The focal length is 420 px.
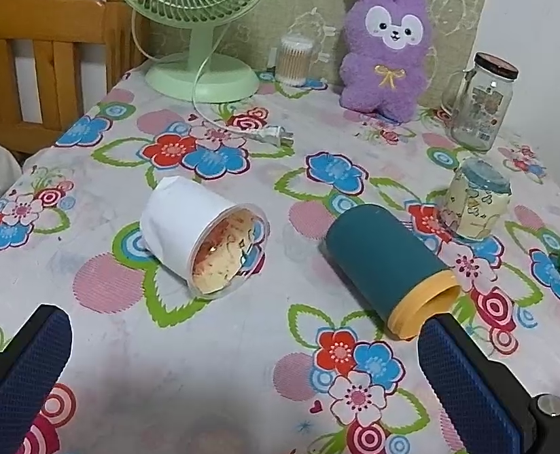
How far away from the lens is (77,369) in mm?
242

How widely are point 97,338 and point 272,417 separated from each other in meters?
0.130

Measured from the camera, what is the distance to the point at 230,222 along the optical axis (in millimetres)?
316

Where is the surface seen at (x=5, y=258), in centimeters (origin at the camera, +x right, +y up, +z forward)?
(-22.5, -3.1, 29.2)

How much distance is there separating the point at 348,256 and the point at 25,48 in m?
0.753

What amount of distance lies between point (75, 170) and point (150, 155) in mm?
86

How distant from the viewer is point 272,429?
242mm

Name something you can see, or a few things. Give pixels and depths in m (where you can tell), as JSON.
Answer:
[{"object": "glass jar", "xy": [483, 100]}, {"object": "yellow-patterned cup", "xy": [476, 202], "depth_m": 0.391}, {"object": "white-sleeved clear cup", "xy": [204, 236]}, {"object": "flowered tablecloth", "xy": [238, 395], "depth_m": 0.256}, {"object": "purple plush toy", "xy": [385, 49], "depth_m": 0.564}, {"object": "cotton-swab pot", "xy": [294, 61], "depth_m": 0.638}]

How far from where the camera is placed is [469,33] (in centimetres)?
61.6

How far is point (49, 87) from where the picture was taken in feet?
2.299

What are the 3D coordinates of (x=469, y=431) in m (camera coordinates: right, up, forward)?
(0.047, -0.050, 0.086)

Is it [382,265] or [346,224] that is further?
[346,224]

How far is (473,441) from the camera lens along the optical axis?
0.083 metres

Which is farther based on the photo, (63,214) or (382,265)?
(63,214)

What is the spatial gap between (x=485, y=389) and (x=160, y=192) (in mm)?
268

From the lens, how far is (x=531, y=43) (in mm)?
608

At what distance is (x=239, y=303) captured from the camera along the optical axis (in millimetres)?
314

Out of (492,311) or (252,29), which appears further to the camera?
(252,29)
